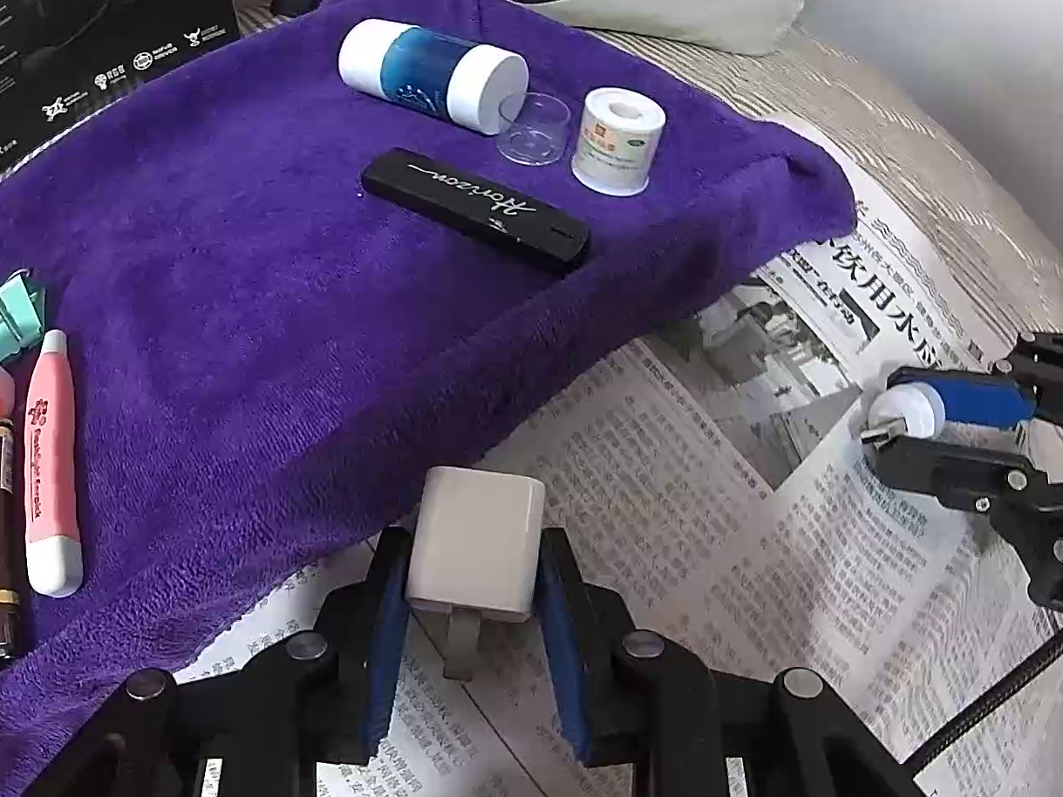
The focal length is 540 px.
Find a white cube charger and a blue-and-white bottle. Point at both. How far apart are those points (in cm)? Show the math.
White cube charger: at (479, 514), depth: about 10.7 cm
Blue-and-white bottle: at (433, 75), depth: about 17.4 cm
Gap in the image plane: about 14.8 cm
Depth gap = 17.4 - 10.7 = 6.7 cm
Distance = sqrt(gap in the image plane^2 + depth gap^2) = sqrt(14.8^2 + 6.7^2) = 16.2 cm
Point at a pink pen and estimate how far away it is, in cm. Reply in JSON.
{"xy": [50, 466], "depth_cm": 11.7}
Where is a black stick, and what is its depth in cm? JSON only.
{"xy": [477, 223], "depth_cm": 15.9}
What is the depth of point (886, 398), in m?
0.13
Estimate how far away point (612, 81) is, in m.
0.18
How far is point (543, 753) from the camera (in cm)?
10.5
